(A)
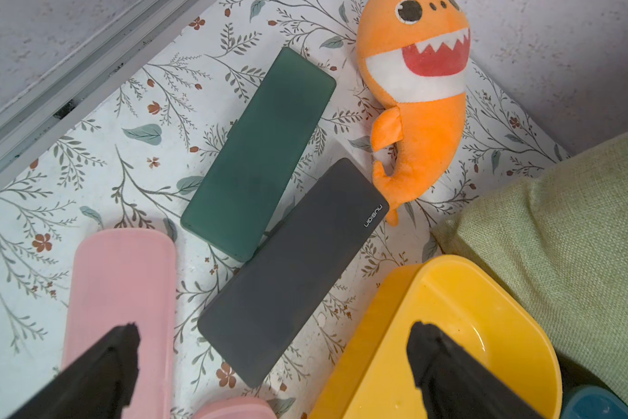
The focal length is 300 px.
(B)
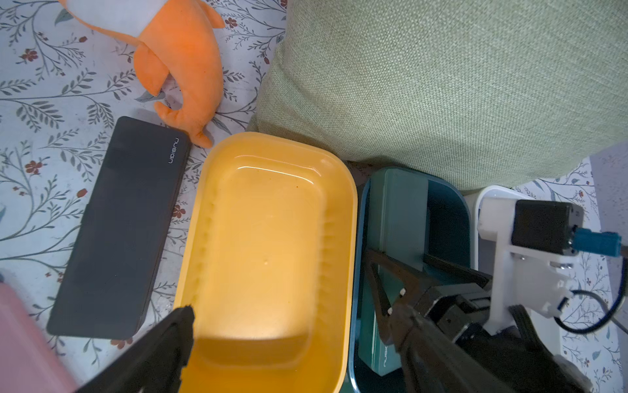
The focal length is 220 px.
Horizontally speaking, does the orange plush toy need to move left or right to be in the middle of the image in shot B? right
